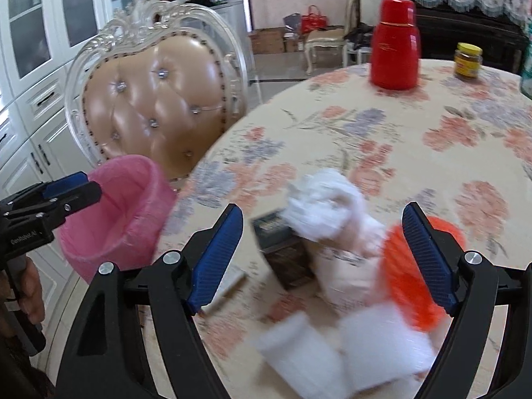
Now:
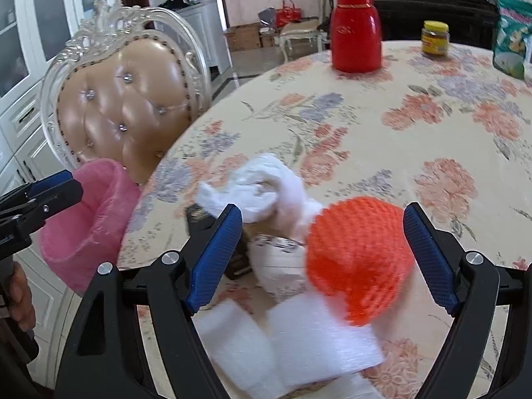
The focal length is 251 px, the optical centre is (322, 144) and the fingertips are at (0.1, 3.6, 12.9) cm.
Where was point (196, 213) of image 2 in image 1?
[267, 225]
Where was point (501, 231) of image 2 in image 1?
[528, 250]
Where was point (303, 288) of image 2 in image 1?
[367, 299]
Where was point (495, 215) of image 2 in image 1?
[523, 236]
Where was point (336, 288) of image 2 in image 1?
[410, 299]
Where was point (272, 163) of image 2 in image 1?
[341, 179]
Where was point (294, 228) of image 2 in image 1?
[355, 243]
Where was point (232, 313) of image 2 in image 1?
[301, 325]
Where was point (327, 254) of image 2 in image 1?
[404, 269]
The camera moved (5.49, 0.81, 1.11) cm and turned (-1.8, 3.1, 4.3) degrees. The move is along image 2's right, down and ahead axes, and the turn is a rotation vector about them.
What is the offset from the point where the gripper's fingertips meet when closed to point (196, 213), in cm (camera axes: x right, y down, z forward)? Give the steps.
In image 1: (267, 225)
Lens distortion: too large to triangulate
Depth ≈ 19.1 cm
Right of the camera ≈ -10.9 cm
Down from the camera ≈ 6.0 cm
Offset = (right, down, depth) - fingertips = (-10.9, 6.0, 19.1) - (0.1, 3.6, 12.9) = (-11.0, 2.4, 6.2) cm
Between the fingers? no
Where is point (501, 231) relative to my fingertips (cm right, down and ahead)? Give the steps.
In image 1: (528, 250)
Lens distortion: too large to triangulate
Depth ≈ 23.1 cm
Right of the camera ≈ 21.5 cm
Down from the camera ≈ 10.6 cm
Offset = (right, down, depth) - fingertips = (21.5, 10.6, 23.1) - (0.1, 3.6, 12.9) = (21.4, 7.0, 10.2) cm
Between the fingers? no
